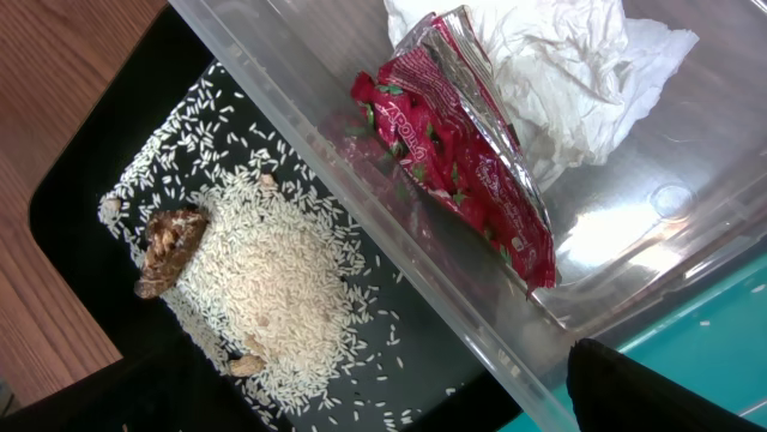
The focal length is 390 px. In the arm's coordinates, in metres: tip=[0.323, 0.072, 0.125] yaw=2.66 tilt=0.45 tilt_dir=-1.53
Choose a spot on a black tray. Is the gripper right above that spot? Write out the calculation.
Black tray: at (169, 60)
Where the gripper would land: (435, 261)
Offset right in the picture ≈ -0.155 m
Offset up in the picture ≈ 0.114 m
Picture right, in the arm's axes = (cos(yaw), sin(yaw)) = (cos(2.66), sin(2.66)) = (-0.886, 0.463)
Picture up, in the arm's axes = (-sin(yaw), cos(yaw)) = (-0.463, -0.886)
Move = offset right × picture right + offset up × picture up = -0.155 × (-0.886, 0.463) + 0.114 × (-0.463, -0.886) = (0.085, -0.173) m
New position = tip + move = (0.323, 0.072) + (0.085, -0.173) = (0.408, -0.101) m
Length of the move = √(0.085² + (-0.173)²) = 0.193 m
Lined up (within 0.02 m)? 0.193 ≥ 0.02, so no
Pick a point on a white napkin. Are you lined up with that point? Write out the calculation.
White napkin: at (587, 61)
Where the gripper would land: (435, 261)
Offset right in the picture ≈ 0.067 m
Offset up in the picture ≈ 0.095 m
Picture right, in the arm's axes = (cos(yaw), sin(yaw)) = (cos(2.66), sin(2.66)) = (-0.886, 0.463)
Picture up, in the arm's axes = (-sin(yaw), cos(yaw)) = (-0.463, -0.886)
Move = offset right × picture right + offset up × picture up = 0.067 × (-0.886, 0.463) + 0.095 × (-0.463, -0.886) = (-0.103, -0.053) m
New position = tip + move = (0.323, 0.072) + (-0.103, -0.053) = (0.220, 0.019) m
Length of the move = √((-0.103)² + (-0.053)²) = 0.116 m
Lined up (within 0.02 m)? 0.116 ≥ 0.02, so no
